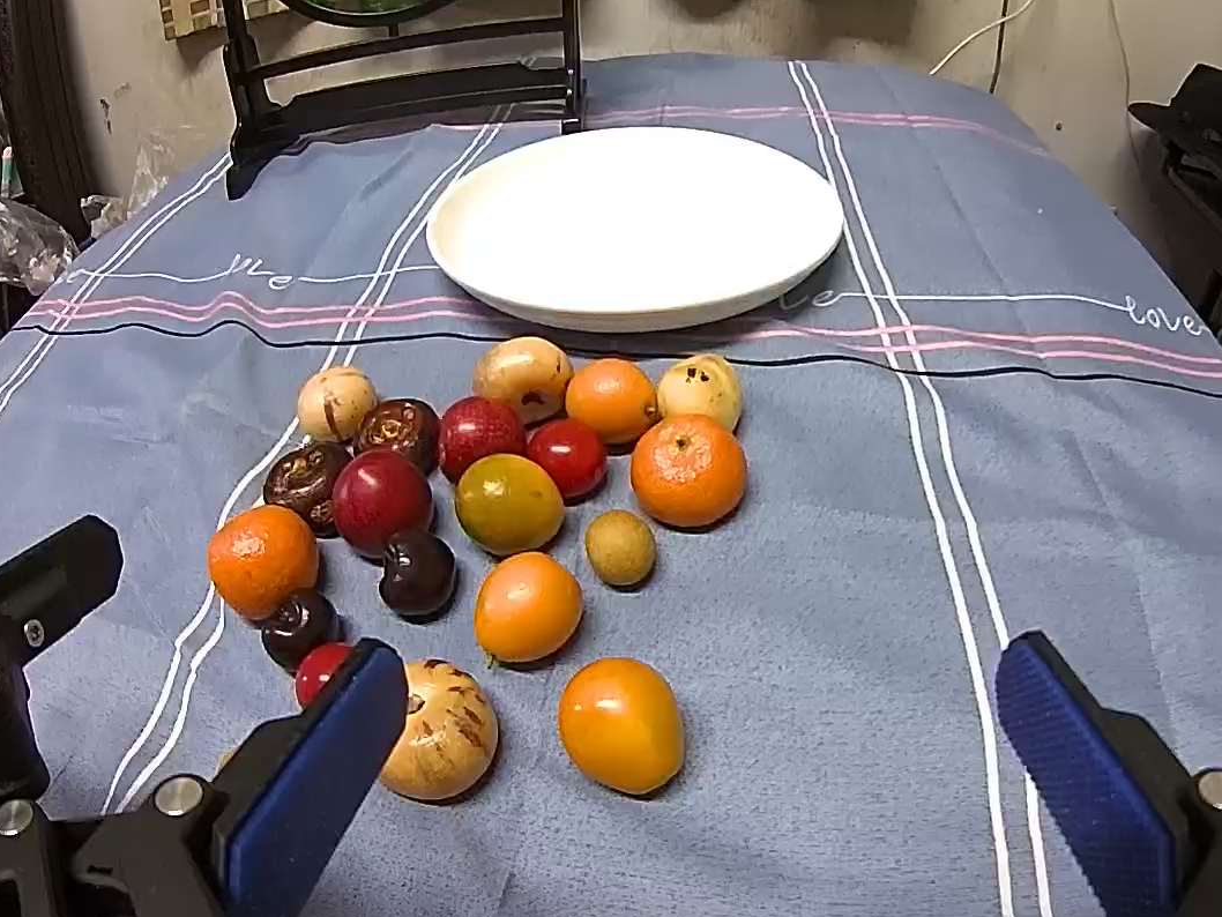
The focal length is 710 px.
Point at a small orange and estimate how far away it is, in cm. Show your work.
Pixel: (685, 463)
Edges: (630, 471), (746, 471)
Size in pixels = 746 − 630 = 116 px
True size ≈ 4.5 cm
Depth = focal length × true size / size in pixels = 710 × 4.5 / 116 = 27.5 cm
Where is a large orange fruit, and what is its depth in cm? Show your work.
Pixel: (608, 396)
Edges: (592, 428), (637, 366)
Size in pixels = √((637 − 592)² + (428 − 366)²) = 77 px
True size ≈ 3.3 cm
Depth = focal length × true size / size in pixels = 710 × 3.3 / 77 = 30.4 cm
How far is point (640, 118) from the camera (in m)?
0.600
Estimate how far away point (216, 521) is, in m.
0.267
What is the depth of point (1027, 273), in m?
0.412
